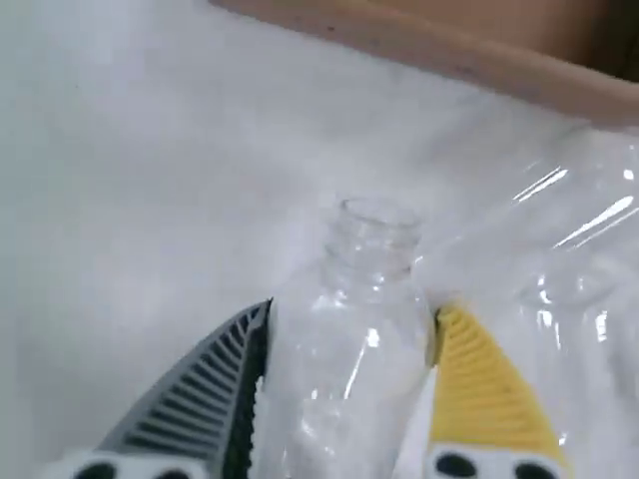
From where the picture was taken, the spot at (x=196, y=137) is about 18.9 cm away.
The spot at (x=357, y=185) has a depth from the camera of 18.8 cm.
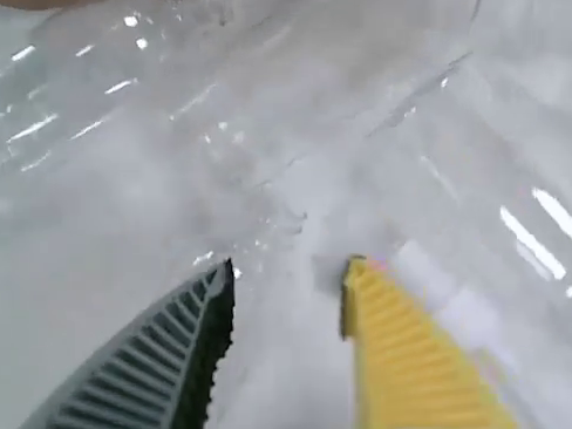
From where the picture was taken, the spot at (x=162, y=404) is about 9.0 cm away.
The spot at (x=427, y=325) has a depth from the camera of 11.1 cm.
